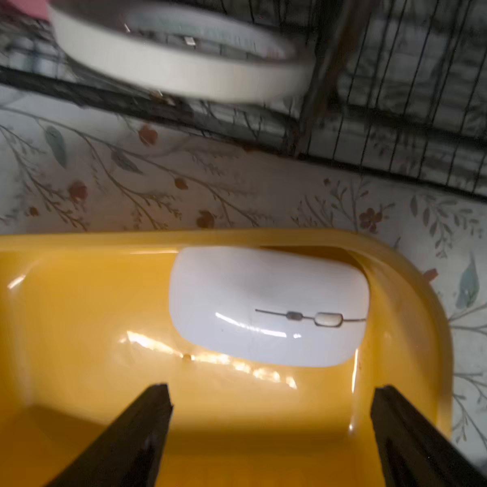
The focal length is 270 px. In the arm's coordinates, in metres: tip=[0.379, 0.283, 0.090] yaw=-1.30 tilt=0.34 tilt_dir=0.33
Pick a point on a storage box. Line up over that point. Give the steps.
Storage box: pixel (22, 320)
Where the gripper would land: (279, 331)
Offset right in the image ~ -0.161 m
Offset up in the image ~ -0.006 m (measured parallel to the ground, though from here the point appears above the landing spot)
Image right, in the arm's axes = (cos(yaw), sin(yaw)) = (cos(-1.30), sin(-1.30)) = (0.267, -0.964)
Image up, in the arm's axes = (-sin(yaw), cos(yaw)) = (0.964, 0.267)
Move = offset right * image right + offset up * image up = -0.161 * (0.267, -0.964) + (-0.006) * (0.964, 0.267) = (-0.049, 0.154) m
Target = tip + move = (0.379, 0.283) + (-0.049, 0.154) = (0.330, 0.437) m
Length of the move = sqrt((-0.049)**2 + 0.154**2) = 0.162 m
Lined up already (within 0.02 m)? 0.162 >= 0.02, so no
